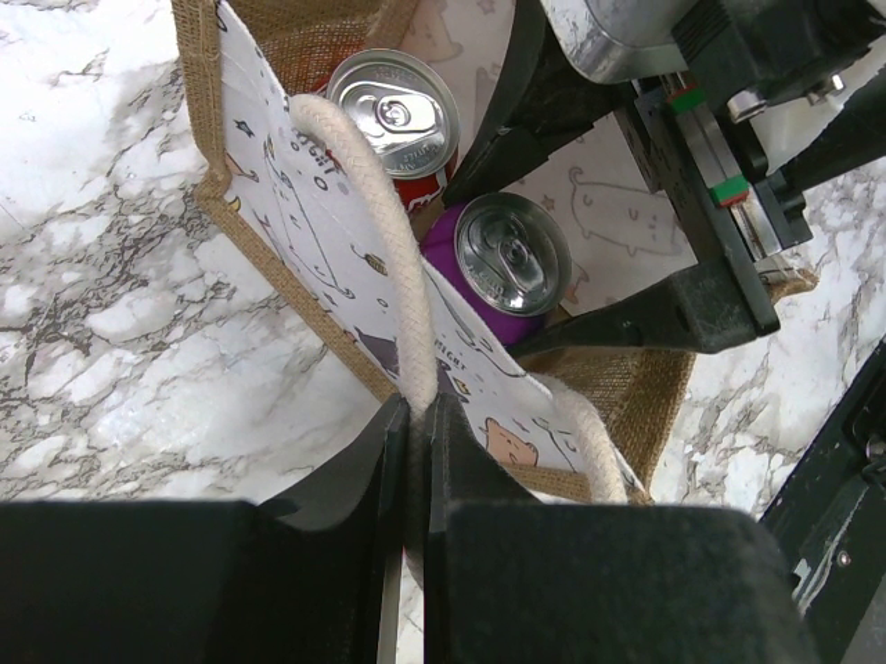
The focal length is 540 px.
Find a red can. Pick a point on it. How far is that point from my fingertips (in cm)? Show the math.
Where the fingertips would meet: pixel (421, 406), depth: about 14.9 cm
Red can: pixel (402, 104), depth: about 21.1 cm
Ahead = object depth - fingertip depth = 21.1 - 14.9 = 6.2 cm
Right of the fingertips: about -1.1 cm
Down from the fingertips: about -11.0 cm
Total distance = sqrt(ahead^2 + right^2 + down^2) = sqrt(6.2^2 + (-1.1)^2 + (-11.0)^2) = 12.7 cm
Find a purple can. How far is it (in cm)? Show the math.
Position in the image: (500, 248)
Edge pixels: (459, 205), (552, 309)
Apparent span = sqrt((552 - 459)^2 + (309 - 205)^2) = 140 px
Physical span: about 5.7 cm
Depth = focal length * physical span / apparent span = 540 * 5.7 / 140 = 22.0 cm
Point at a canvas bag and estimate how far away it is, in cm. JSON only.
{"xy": [254, 54], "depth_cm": 15.5}
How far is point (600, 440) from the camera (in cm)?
15.5
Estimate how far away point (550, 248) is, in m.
0.227
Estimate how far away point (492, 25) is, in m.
0.249
